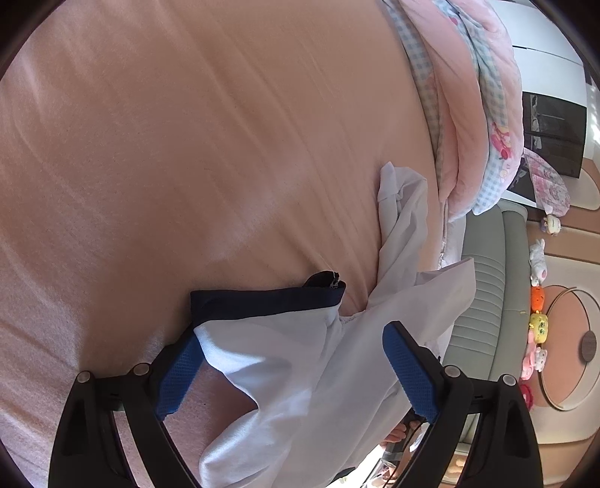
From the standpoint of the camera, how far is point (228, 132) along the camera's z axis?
9.8 centimetres

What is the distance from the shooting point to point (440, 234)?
76.7 centimetres

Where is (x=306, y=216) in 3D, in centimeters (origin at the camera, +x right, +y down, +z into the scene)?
(0.7, -2.6, 15.1)

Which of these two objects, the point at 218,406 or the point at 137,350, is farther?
the point at 218,406

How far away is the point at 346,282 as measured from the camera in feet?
0.666

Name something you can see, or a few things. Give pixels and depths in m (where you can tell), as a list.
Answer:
- soft white garment (300, 375)
- smooth peach bedsheet (187, 169): 0.086 m

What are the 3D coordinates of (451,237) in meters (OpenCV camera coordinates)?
(0.680, -0.087, 0.853)

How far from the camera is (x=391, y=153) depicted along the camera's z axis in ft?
0.892

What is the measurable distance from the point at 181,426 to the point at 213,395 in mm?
29

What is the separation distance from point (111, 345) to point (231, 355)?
0.058 metres

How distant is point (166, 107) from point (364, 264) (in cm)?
21.2

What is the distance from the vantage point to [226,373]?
10.7 cm

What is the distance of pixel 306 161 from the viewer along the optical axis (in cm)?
14.5

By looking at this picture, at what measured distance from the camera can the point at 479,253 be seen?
3.384 feet

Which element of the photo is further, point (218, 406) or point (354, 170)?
point (354, 170)

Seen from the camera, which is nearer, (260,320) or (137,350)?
(137,350)

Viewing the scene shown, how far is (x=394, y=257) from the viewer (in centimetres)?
24.7

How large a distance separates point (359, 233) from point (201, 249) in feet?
0.509
